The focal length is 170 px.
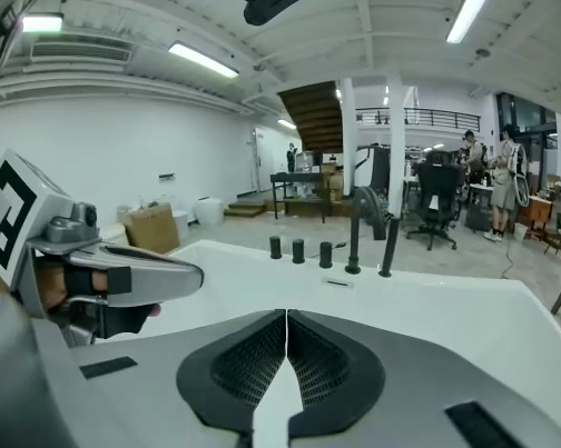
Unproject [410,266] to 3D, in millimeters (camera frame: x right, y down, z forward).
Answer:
(1208, 398, 1299)

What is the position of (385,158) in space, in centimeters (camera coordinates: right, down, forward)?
(187.0, -118.8, 258.3)

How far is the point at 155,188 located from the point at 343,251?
292.4cm

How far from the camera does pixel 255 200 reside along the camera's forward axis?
3.890 metres

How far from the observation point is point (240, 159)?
13.149 feet

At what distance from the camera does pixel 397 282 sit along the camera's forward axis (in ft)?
1.379

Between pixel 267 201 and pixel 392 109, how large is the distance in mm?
2857

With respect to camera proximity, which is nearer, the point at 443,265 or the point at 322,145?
the point at 443,265

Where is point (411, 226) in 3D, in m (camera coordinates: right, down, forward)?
(1.998, 0.032, 2.162)

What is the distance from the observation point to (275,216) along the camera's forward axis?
3.017 meters

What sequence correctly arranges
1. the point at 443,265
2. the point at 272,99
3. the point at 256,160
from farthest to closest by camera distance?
the point at 256,160
the point at 272,99
the point at 443,265

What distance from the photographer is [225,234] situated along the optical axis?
2.578 meters

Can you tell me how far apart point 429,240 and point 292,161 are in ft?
10.721

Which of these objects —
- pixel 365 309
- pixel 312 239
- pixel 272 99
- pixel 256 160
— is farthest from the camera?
pixel 256 160

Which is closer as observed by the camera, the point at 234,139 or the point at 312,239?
the point at 312,239

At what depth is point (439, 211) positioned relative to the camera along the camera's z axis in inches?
54.20

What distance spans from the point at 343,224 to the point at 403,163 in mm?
1355

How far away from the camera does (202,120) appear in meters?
2.910

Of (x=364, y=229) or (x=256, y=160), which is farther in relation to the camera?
(x=256, y=160)

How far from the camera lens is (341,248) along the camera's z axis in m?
1.779

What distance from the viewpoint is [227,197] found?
149.61 inches

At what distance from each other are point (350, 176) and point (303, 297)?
2.949 metres

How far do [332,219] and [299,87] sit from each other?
2.646m
